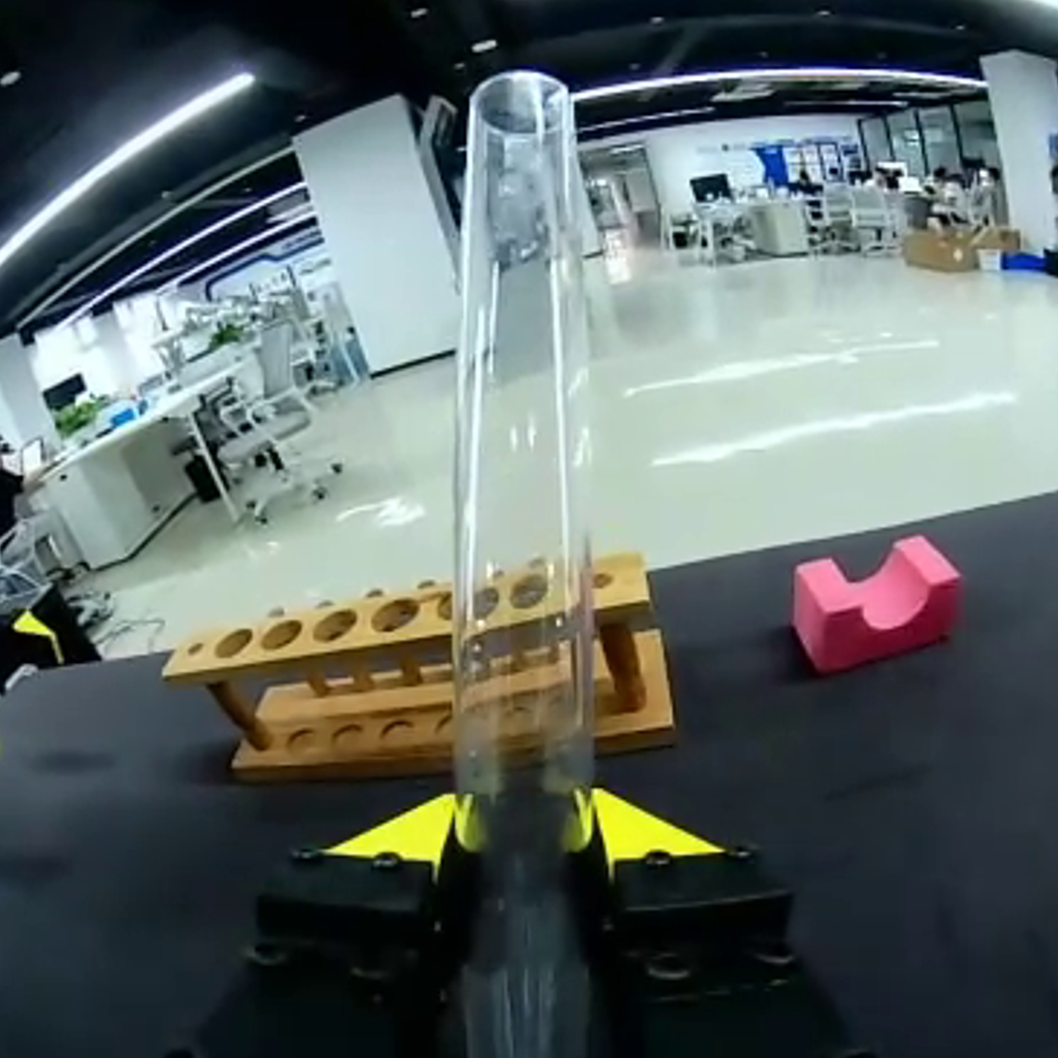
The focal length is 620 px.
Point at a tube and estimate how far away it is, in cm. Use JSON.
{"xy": [526, 552], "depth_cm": 9.7}
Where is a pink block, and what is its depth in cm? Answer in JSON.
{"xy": [900, 610], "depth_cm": 26.4}
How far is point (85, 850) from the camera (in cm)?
27.5
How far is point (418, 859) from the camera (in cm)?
8.3
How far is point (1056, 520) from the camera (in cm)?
31.0
